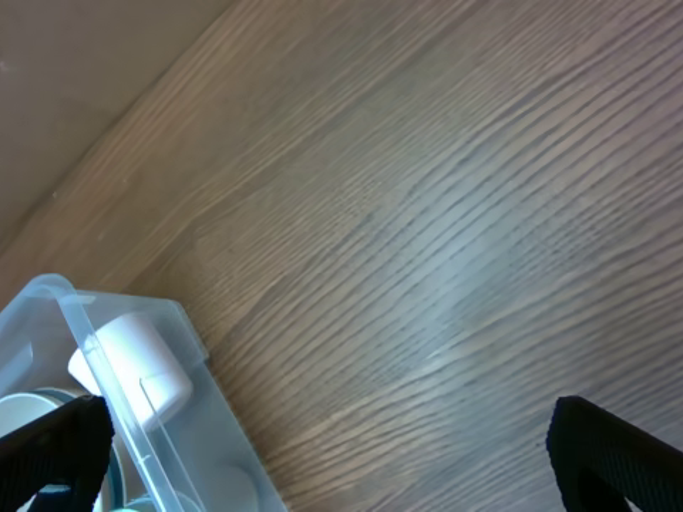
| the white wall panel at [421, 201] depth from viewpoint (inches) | not visible |
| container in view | YES |
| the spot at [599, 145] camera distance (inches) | 12.8 |
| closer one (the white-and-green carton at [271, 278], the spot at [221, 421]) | no white-and-green carton visible |
